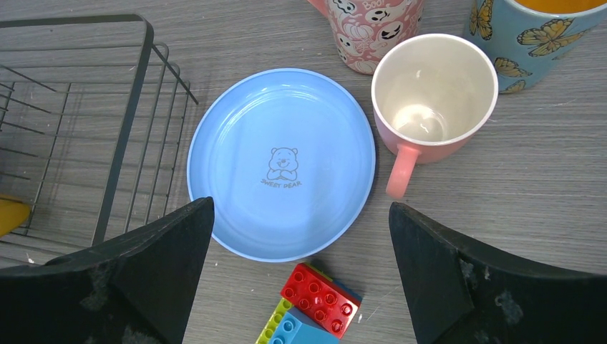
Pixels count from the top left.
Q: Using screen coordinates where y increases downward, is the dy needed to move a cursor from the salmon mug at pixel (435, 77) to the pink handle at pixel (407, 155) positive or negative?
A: Positive
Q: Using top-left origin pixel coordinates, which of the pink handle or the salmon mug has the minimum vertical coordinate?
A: The salmon mug
